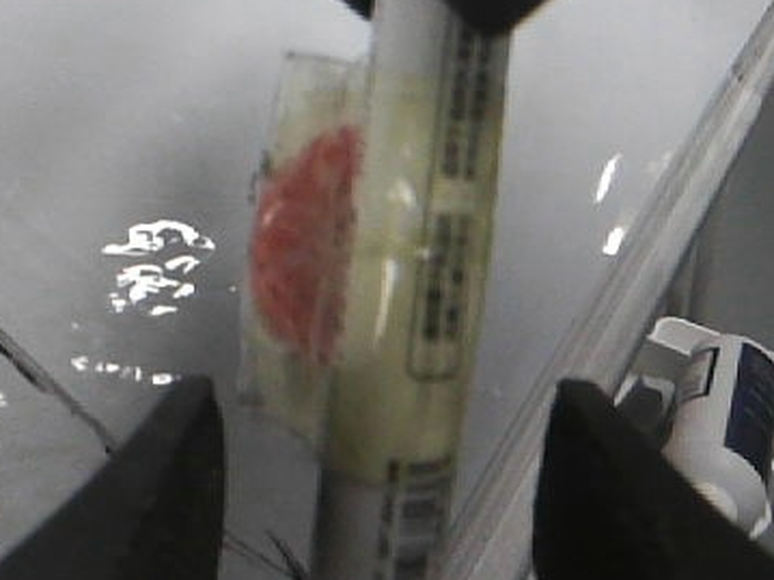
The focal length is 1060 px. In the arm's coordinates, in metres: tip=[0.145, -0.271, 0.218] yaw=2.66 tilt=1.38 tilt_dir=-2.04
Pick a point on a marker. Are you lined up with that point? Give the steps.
Marker: at (417, 387)
Where the gripper would land if lowered vertically: (379, 453)
Error right in the picture ~ 0.004 m
Error up in the picture ~ -0.004 m
Picture right, in the arm's axes = (cos(yaw), sin(yaw)) = (cos(2.66), sin(2.66)) = (-0.886, 0.463)
Picture up, in the arm's axes = (-sin(yaw), cos(yaw)) = (-0.463, -0.886)
Move = error right * picture right + error up * picture up = 0.004 * (-0.886, 0.463) + (-0.004) * (-0.463, -0.886) = (-0.002, 0.005) m
Target = tip + move = (0.145, -0.271) + (-0.002, 0.005) = (0.143, -0.266) m
Distance to move = sqrt((-0.002)**2 + 0.005**2) = 0.005 m
Lined up (within 0.02 m)? 0.005 < 0.02, so yes
